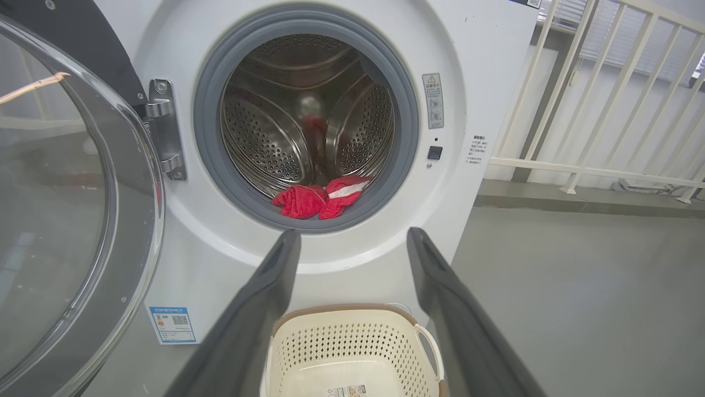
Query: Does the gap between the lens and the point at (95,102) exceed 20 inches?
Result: Nope.
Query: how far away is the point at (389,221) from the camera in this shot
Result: 19.8 inches.
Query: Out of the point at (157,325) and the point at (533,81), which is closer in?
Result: The point at (157,325).
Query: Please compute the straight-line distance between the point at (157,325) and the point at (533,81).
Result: 73.2 inches.
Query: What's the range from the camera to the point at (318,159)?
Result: 31.1 inches.
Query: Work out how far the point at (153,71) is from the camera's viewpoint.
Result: 13.2 inches.
